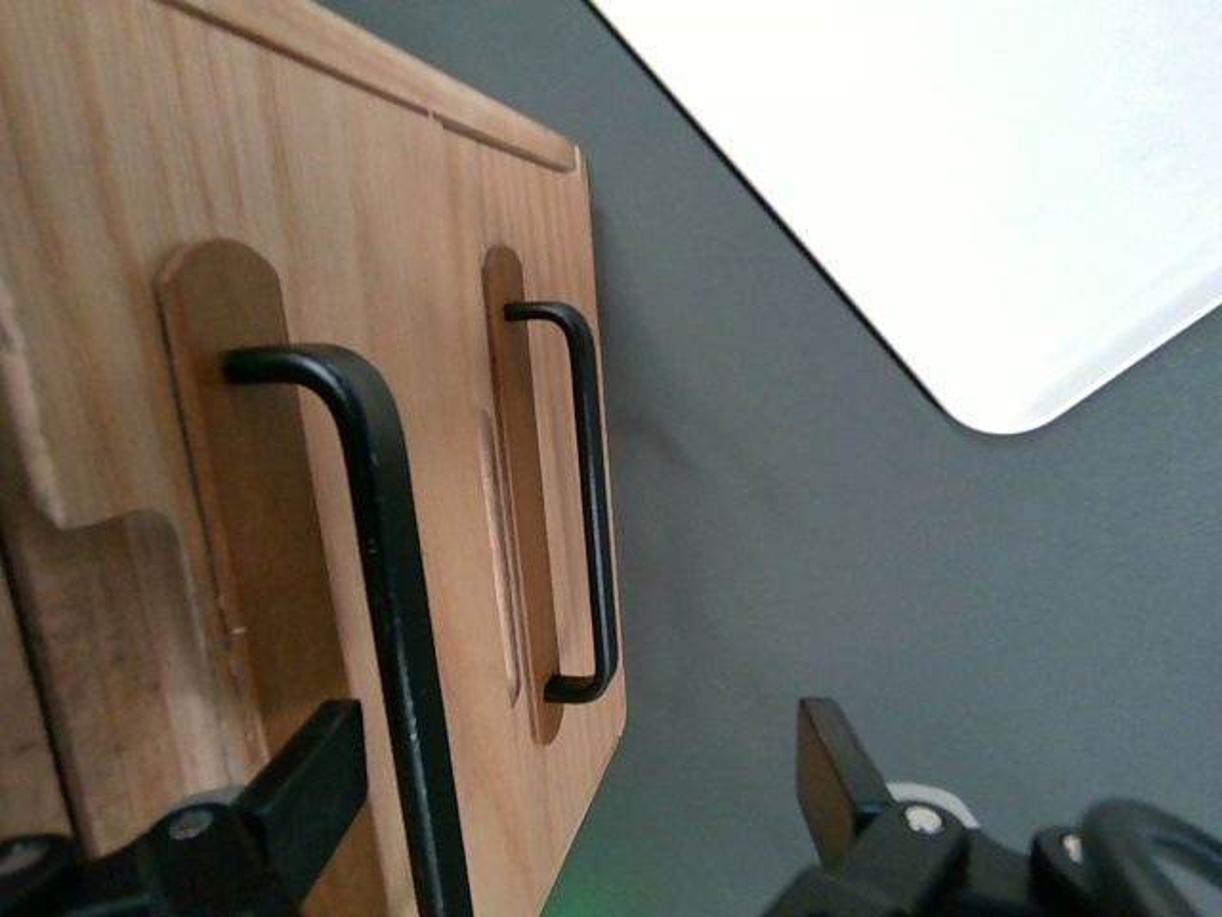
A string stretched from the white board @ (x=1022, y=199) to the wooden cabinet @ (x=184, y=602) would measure 365 millimeters.
